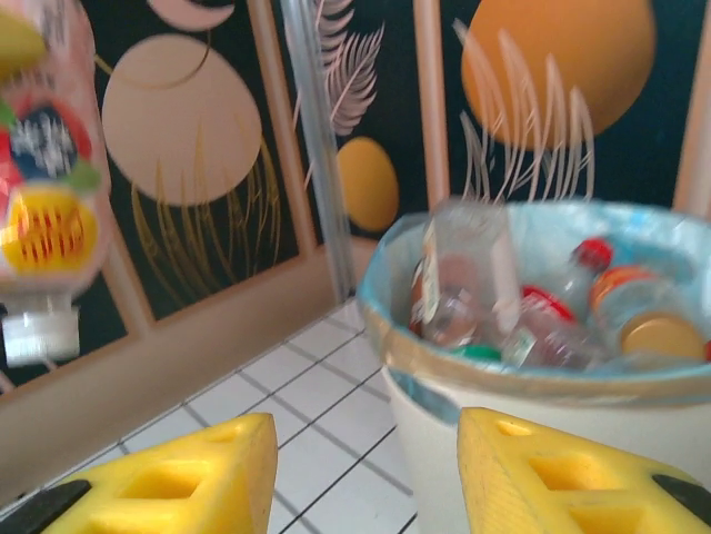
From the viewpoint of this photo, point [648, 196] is 51.2 cm away.
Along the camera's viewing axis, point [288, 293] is 89.9 cm out.
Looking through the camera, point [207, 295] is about 77.6 cm away.
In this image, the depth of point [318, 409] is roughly 63.8 cm.
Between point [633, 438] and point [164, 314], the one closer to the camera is point [633, 438].
